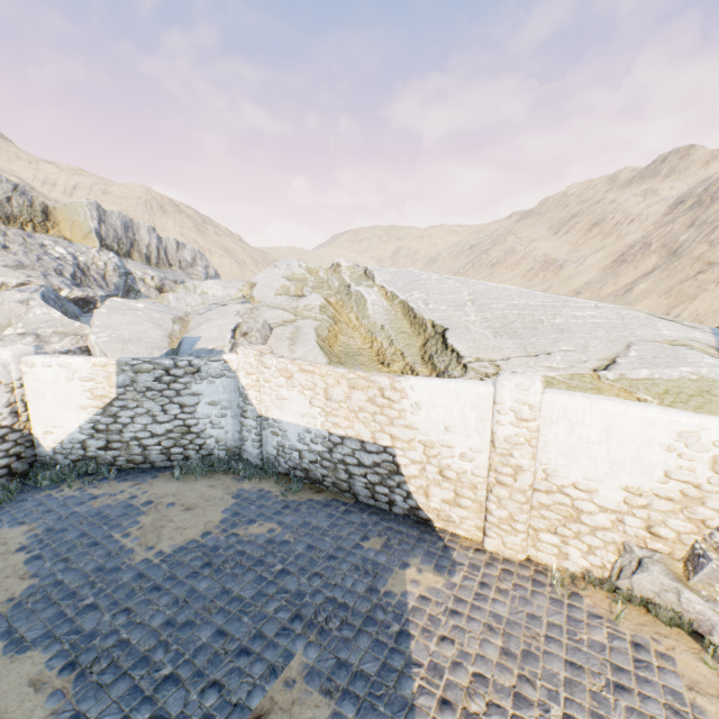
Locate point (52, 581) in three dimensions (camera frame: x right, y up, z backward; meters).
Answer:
(-5.00, -3.61, -5.86)

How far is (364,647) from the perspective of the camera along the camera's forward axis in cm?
479

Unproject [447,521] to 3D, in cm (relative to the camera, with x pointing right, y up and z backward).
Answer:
(175, -321, -712)

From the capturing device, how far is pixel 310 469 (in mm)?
8773

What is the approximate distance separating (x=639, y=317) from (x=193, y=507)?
1183 cm

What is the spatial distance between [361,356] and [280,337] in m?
2.93

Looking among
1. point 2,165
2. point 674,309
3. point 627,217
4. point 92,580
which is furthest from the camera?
point 2,165

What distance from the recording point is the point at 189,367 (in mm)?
9320

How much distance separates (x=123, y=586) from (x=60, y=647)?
1016 mm

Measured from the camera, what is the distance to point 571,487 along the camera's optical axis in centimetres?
586

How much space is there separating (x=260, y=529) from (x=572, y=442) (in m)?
5.93

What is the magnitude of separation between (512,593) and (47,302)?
18.2 m

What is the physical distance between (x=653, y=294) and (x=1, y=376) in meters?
47.4

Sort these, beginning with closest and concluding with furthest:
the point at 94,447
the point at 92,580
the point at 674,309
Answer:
1. the point at 92,580
2. the point at 94,447
3. the point at 674,309

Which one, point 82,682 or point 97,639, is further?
point 97,639

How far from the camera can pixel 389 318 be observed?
12.9 m

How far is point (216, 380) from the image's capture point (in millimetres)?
9438

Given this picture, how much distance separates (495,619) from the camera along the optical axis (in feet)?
17.1

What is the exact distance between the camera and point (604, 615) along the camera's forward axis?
5.28m

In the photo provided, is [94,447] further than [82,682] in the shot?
Yes

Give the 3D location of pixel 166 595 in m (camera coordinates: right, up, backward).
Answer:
(-2.99, -3.67, -5.58)

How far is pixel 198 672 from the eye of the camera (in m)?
4.46

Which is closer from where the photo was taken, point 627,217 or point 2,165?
point 627,217
